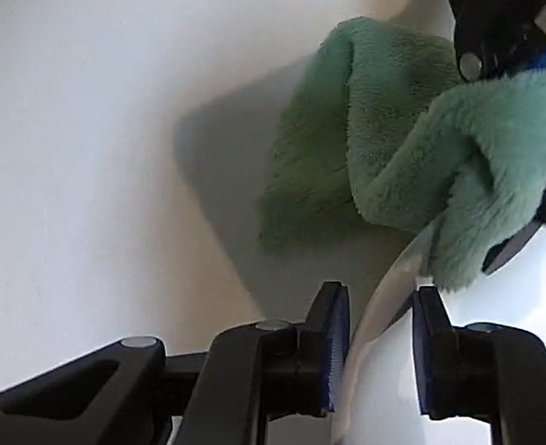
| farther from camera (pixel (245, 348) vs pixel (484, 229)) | pixel (484, 229) |
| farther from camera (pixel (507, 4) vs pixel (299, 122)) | pixel (299, 122) |
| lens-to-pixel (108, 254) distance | 0.263 m |
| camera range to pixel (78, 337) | 0.254 m |
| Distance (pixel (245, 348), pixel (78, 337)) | 0.173 m |
